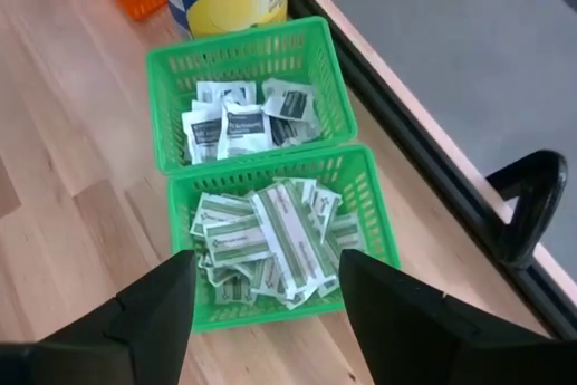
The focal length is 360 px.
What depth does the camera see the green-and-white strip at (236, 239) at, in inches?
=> 10.6
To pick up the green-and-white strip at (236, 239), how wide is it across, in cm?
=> 4.4
